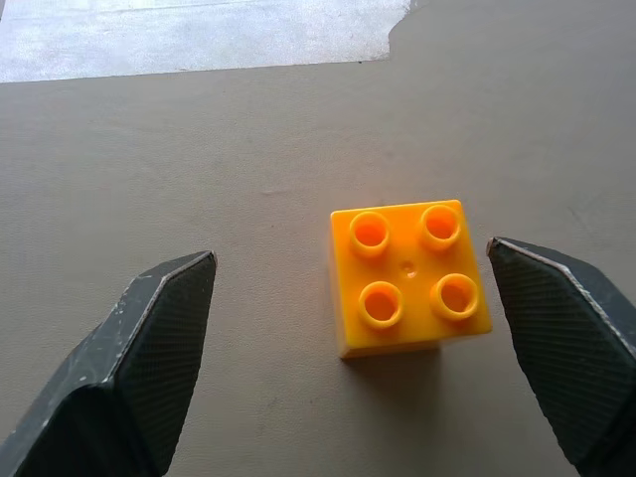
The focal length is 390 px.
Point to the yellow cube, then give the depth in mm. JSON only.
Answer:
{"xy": [409, 277], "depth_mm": 91}

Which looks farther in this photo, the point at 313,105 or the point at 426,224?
the point at 313,105

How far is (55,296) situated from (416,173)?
12.7 cm

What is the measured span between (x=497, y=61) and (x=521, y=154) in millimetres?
46

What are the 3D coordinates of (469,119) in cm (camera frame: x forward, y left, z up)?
(14.7, -5.7, 4.5)

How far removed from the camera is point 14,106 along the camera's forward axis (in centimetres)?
15.4

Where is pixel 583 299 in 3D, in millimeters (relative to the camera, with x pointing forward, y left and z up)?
(66, -45, -10)

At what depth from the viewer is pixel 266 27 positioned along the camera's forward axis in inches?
6.64

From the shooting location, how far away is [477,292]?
86 millimetres

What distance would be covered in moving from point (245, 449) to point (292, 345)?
0.100 ft

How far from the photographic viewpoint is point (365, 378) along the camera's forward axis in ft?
0.369

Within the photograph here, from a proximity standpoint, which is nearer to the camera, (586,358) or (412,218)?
(586,358)

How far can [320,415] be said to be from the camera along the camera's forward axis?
4.28 inches

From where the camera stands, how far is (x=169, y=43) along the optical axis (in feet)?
0.546

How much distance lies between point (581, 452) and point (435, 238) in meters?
0.047

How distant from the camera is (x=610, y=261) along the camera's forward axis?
124 millimetres

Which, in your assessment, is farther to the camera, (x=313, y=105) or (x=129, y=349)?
(x=313, y=105)

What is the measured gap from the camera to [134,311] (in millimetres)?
66
